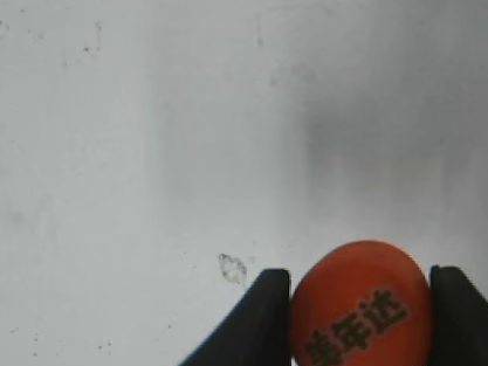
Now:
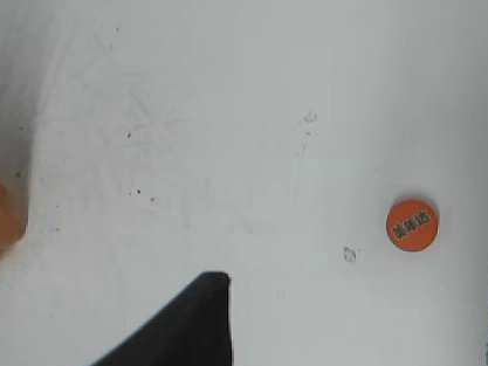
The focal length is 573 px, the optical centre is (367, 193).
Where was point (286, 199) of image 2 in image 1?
[78, 156]
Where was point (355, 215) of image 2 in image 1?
[236, 189]
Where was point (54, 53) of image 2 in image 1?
out of view
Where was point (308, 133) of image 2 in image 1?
out of view
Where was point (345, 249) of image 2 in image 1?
[224, 258]
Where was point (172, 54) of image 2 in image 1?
out of view
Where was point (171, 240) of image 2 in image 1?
out of view
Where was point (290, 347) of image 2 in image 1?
out of view
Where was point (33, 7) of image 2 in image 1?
out of view
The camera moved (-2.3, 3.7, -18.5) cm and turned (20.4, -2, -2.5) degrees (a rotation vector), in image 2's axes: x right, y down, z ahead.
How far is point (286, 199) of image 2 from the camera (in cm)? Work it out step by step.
Same point in image 1: (78, 156)
Lens distortion: small
With the camera's turn undone = (78, 156) rotated by (-20.4, 2, 2.5) degrees = (90, 351)
Shift in x = 90 - 286 = -196 px
Pixels from centre = 90 - 367 = -277 px
Depth = (focal length · move right - pixels from centre · move ahead) / shift = (573 · (-2.3) - (-277) · (-18.5)) / (-196) = (-1317.9 - 5124.5) / (-196) = -6442.4 / (-196) = 32.9 cm
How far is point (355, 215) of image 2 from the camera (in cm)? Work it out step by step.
Same point in image 1: (236, 189)
Lens distortion: small
With the camera's turn undone = (236, 189) rotated by (-20.4, 2, 2.5) degrees = (245, 395)
Shift in y = 395 - 215 = 180 px
Pixels from centre = 395 - 193 = 202 px
Depth = (focal length · move down - pixels from centre · move ahead) / shift = (573 · 3.7 - 202 · (-18.5)) / 180 = (2120.1 - (-3737)) / 180 = 5857.1 / 180 = 32.5 cm
